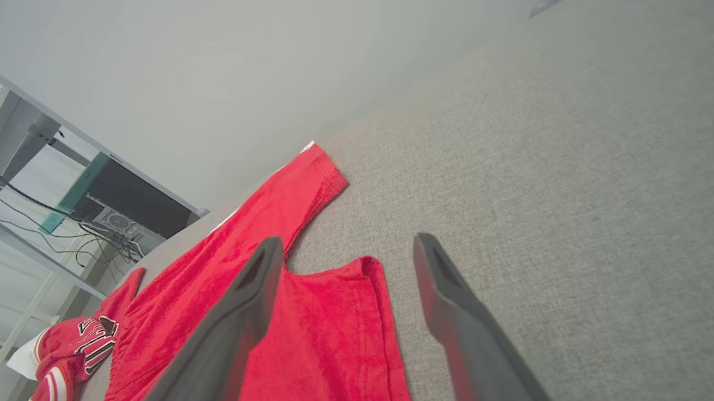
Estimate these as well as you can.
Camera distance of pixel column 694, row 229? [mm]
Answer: 139 millimeters
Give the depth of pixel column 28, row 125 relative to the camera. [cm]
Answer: 73.5 centimeters
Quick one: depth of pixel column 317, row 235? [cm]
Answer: 28.4 centimeters
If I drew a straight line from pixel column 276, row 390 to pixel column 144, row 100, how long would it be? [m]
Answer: 0.687 meters
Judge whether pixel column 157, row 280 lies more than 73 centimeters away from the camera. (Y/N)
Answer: N
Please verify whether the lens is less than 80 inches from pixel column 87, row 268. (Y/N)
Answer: Y
